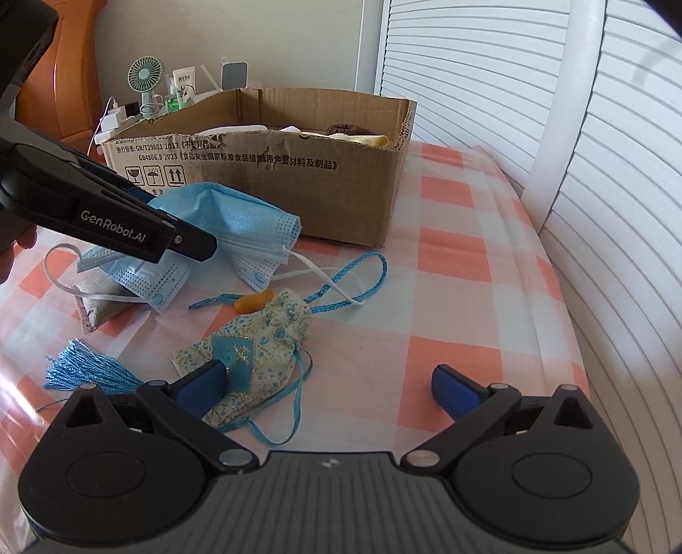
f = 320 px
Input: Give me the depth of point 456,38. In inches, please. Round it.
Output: 17
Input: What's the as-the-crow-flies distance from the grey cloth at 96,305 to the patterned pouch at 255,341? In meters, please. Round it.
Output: 0.12
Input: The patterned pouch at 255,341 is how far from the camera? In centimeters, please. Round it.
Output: 14
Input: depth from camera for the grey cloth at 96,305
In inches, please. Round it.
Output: 6
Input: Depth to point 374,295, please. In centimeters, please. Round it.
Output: 19
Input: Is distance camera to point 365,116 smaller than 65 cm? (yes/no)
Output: Yes.
